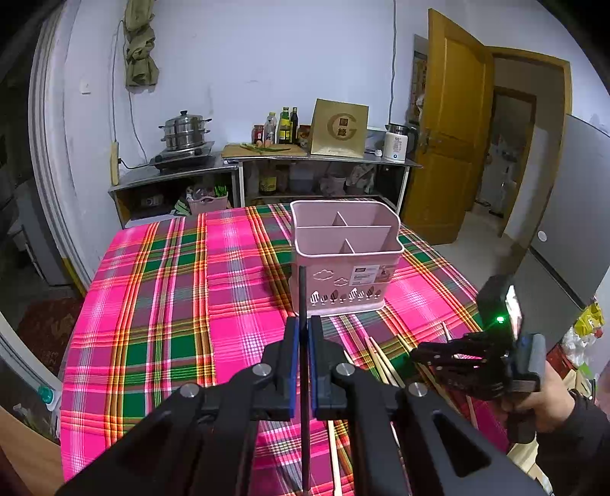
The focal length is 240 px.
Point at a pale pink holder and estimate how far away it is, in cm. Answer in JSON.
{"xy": [348, 245], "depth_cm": 30.8}
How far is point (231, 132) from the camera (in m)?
1.324
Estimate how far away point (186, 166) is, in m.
1.009
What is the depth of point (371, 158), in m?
1.237
